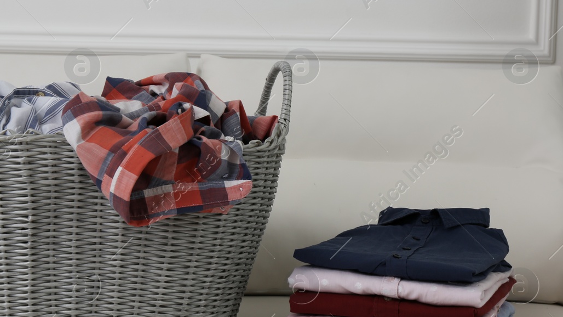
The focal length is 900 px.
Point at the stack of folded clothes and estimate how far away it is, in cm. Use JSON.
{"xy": [406, 295], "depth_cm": 128.0}
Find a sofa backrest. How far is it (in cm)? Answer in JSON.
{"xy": [312, 187], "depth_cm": 168.0}
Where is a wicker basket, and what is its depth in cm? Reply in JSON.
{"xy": [72, 250], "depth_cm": 125.1}
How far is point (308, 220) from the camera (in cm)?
165.6
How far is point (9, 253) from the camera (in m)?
1.245
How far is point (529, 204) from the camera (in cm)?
166.1
